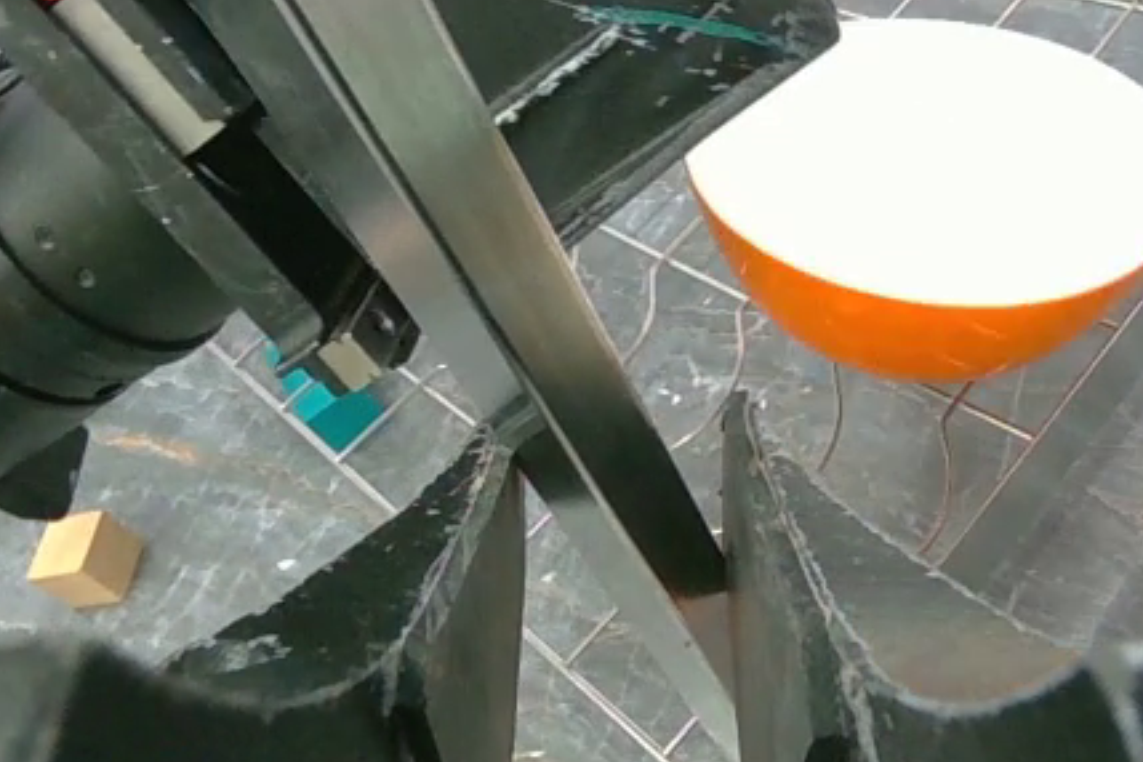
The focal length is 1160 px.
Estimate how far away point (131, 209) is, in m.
0.190
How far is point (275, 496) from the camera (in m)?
0.434
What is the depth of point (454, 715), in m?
0.076
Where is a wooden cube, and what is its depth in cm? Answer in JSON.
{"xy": [91, 550], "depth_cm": 41.6}
